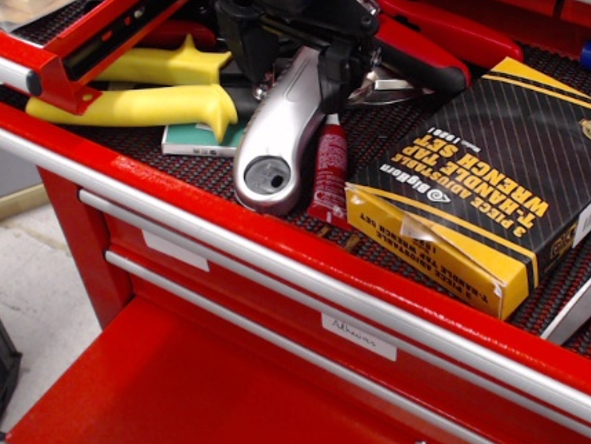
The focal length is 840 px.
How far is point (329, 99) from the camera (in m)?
0.442
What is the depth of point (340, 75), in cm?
41.8
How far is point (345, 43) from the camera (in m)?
0.412
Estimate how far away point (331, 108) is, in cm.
44.8
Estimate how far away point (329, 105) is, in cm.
44.7
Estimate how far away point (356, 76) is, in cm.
45.3
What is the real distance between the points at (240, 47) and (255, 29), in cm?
1.4
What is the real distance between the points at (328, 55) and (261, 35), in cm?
6.7
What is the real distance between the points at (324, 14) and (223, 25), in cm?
6.6
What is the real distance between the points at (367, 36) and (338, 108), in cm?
5.7
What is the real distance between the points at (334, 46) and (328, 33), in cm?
1.3
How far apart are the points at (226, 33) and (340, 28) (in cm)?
7.7
